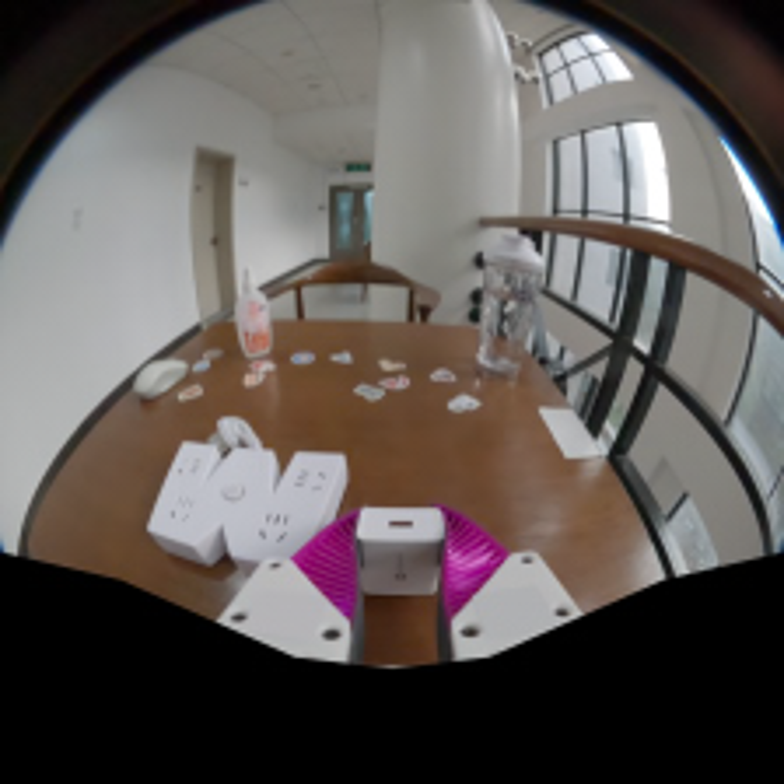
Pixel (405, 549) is 7.3 centimetres above the tabletop.
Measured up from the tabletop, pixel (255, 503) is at 3.3 centimetres.
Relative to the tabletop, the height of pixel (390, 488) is 0.0 centimetres.
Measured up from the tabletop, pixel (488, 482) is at 0.0 centimetres.
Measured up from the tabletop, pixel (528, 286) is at 14.7 centimetres.
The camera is 20.4 centimetres above the tabletop.
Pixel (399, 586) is 3.1 centimetres above the tabletop.
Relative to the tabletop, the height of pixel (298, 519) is 3.4 centimetres.
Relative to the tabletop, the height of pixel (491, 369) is 1.5 centimetres.
